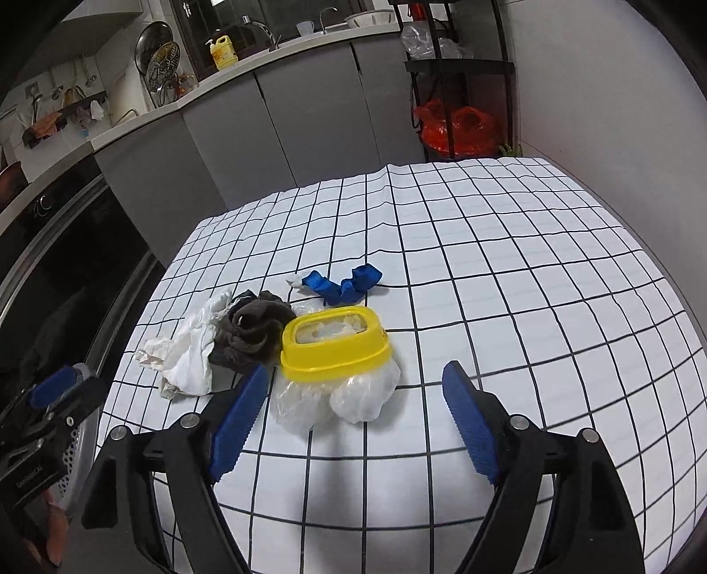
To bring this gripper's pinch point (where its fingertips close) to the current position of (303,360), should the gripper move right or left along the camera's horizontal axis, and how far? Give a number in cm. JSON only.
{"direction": "left", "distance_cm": 2.9}

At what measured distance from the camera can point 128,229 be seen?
1.806ft

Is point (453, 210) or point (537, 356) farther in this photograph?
point (453, 210)

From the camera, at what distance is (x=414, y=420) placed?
0.158m

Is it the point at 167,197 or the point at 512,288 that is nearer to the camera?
the point at 512,288

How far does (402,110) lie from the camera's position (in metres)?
0.792

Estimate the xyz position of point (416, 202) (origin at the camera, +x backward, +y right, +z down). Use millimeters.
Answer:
(-321, 77, -124)

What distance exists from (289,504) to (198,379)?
3.88 inches

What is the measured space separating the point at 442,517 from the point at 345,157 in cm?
108.0

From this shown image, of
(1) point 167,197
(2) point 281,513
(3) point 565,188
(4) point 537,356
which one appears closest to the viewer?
(2) point 281,513

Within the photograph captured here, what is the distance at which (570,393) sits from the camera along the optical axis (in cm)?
13.4

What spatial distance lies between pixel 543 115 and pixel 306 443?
70.5 cm

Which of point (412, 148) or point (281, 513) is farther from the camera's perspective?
point (412, 148)

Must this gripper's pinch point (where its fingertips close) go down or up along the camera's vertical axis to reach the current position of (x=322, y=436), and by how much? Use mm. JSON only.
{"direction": "down", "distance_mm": 53}

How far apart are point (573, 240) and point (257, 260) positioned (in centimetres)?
37.3

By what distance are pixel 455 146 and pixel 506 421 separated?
0.698m

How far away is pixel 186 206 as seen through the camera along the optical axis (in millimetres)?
818

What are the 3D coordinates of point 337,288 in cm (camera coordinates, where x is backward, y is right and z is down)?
(-21.9, -1.5, -1.1)

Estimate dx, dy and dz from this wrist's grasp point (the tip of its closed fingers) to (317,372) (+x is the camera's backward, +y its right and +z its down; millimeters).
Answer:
(-13, -22, 2)

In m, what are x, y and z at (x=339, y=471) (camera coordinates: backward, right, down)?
(-0.145, -0.010, 0.106)

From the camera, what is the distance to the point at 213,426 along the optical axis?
0.228ft

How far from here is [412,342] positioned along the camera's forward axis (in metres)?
0.196

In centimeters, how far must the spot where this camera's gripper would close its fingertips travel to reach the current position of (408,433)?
6.1

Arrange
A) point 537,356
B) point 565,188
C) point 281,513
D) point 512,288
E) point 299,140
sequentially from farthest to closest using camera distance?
1. point 299,140
2. point 565,188
3. point 512,288
4. point 537,356
5. point 281,513

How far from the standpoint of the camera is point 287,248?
320 mm

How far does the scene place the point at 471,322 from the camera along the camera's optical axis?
194 mm
